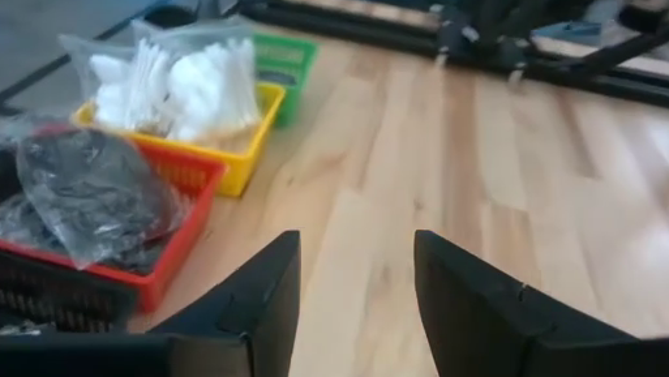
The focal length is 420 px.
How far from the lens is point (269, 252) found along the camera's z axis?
0.089 m

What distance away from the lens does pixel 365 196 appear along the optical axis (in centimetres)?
38.9

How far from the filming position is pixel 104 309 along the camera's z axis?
0.244 metres

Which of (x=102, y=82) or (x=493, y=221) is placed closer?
(x=102, y=82)

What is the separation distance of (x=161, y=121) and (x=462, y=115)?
1.145 feet

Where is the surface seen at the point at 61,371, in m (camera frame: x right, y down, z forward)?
(-0.022, 0.015, 0.034)

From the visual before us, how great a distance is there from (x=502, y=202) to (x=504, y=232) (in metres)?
0.041

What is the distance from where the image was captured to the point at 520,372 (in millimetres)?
62

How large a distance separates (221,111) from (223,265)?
0.124m

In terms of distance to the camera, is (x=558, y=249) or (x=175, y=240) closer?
(x=175, y=240)

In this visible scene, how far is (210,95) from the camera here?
333mm

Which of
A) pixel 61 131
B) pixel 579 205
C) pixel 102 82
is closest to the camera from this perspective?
pixel 61 131

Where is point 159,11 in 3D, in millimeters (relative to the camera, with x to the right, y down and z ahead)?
(-231, -234, 541)

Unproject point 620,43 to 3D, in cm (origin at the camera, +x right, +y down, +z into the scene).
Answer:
(38.7, -19.7, 57.0)

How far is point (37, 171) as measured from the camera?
0.788 feet

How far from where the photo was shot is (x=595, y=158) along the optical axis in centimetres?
48.1

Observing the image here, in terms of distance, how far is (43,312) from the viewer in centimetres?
25.8

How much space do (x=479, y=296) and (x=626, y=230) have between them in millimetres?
410

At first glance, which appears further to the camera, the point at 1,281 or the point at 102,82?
the point at 102,82

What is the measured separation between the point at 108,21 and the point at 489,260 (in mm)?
2731

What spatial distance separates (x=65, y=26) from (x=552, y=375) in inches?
113.78

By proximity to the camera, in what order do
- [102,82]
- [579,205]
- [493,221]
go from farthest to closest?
[579,205]
[493,221]
[102,82]

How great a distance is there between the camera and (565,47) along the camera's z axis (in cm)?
69.3
